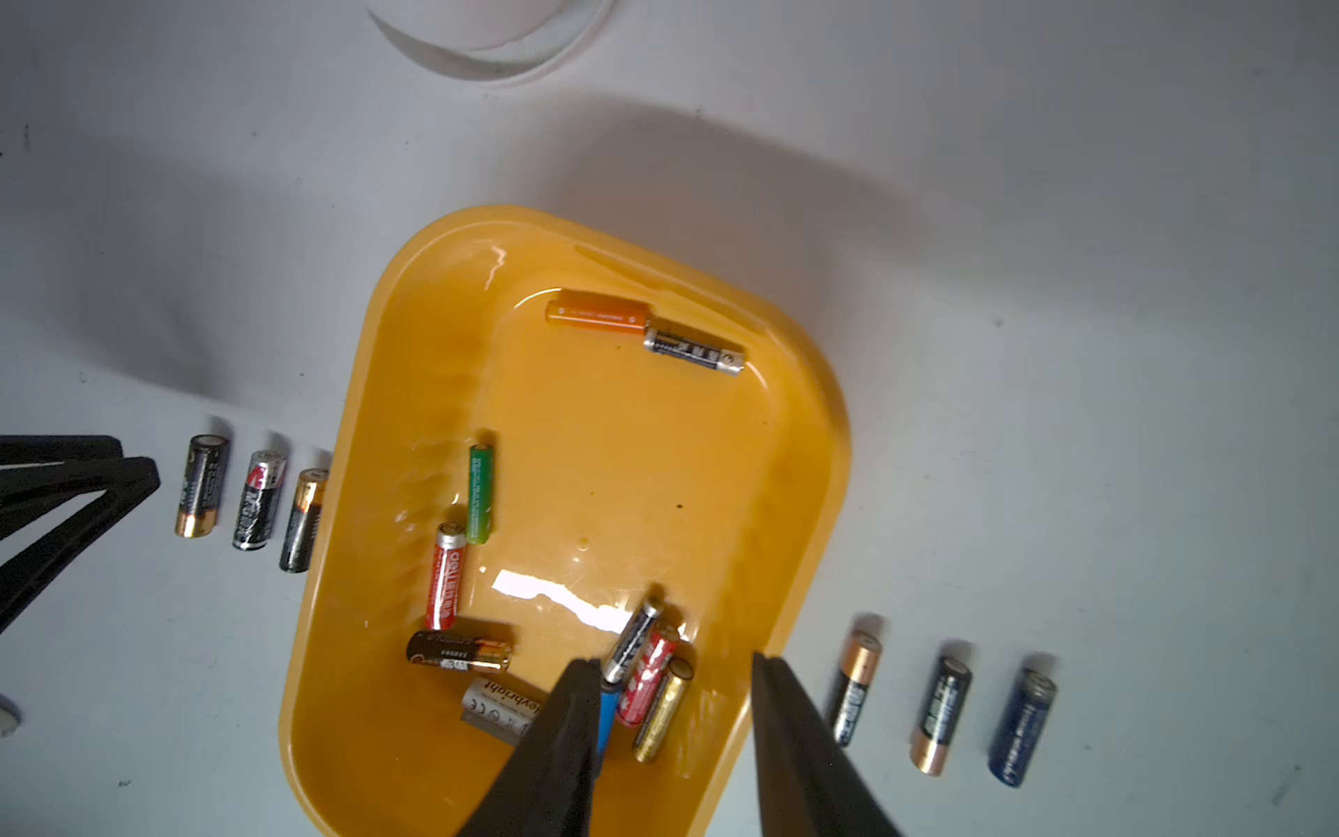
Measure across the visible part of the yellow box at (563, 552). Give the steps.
True span ≈ 16.5 cm
Edges: (326, 500), (801, 605)
Span in the image = √((801 − 326)² + (605 − 500)²) = 486 px
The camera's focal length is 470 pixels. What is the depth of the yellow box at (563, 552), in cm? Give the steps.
Distance = focal length × true span ÷ span in the image = 470 × 16.5 ÷ 486 = 16.0 cm
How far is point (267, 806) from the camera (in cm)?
27.2
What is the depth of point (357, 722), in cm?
20.2
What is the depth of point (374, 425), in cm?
16.7
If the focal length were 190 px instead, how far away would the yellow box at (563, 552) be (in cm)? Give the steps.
Distance = focal length × true span ÷ span in the image = 190 × 16.5 ÷ 486 = 6.5 cm
